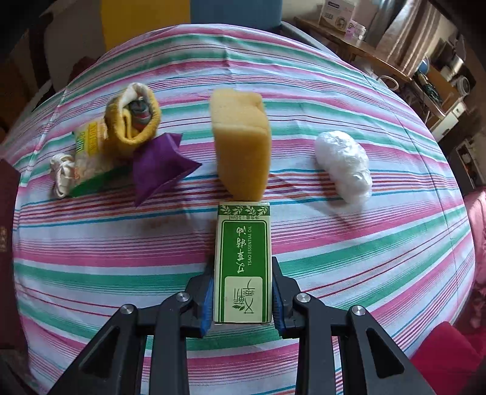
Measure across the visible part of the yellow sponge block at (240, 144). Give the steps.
Real size ≈ 3.2 cm
Edge pixels: (215, 147), (271, 141)
Apparent size = √((271 - 215)² + (147 - 141)²) = 56 px
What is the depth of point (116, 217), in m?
0.13
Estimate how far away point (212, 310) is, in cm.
8.8
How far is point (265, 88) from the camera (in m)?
0.21
